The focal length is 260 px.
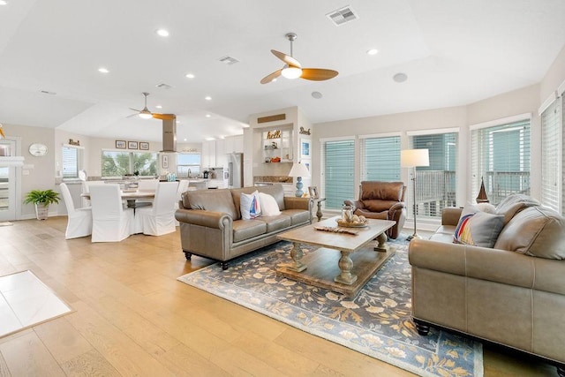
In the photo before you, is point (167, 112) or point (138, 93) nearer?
point (138, 93)

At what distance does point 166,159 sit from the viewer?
10.7 metres

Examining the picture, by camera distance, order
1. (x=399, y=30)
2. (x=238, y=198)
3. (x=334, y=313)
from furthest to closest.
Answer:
(x=238, y=198) > (x=399, y=30) > (x=334, y=313)

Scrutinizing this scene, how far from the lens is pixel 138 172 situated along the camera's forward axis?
10.0 metres

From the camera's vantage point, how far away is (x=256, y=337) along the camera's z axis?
192 cm

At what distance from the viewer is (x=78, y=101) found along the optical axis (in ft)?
21.2

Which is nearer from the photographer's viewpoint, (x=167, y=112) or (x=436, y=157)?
(x=436, y=157)

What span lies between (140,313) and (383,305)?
6.90ft

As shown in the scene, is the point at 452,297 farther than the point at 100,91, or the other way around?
the point at 100,91

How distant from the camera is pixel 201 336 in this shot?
75.7 inches

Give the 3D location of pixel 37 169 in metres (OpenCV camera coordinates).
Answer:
(-6.62, -0.52, 7.14)

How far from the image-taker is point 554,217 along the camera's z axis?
1.57 m

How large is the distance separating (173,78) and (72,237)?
11.5 feet

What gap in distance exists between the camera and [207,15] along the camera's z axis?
3.08 metres

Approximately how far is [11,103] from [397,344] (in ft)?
28.4

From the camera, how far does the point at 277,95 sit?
19.7 ft

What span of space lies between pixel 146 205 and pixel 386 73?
5429 mm

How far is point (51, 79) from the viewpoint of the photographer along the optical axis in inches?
199

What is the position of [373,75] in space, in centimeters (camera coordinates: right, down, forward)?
(165, -204, 477)

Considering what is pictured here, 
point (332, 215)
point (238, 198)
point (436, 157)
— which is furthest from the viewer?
point (332, 215)

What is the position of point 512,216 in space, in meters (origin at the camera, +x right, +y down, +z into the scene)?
(1.87, 0.23, 2.15)

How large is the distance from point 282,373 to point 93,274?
8.93 feet

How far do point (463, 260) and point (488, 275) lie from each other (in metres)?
0.15
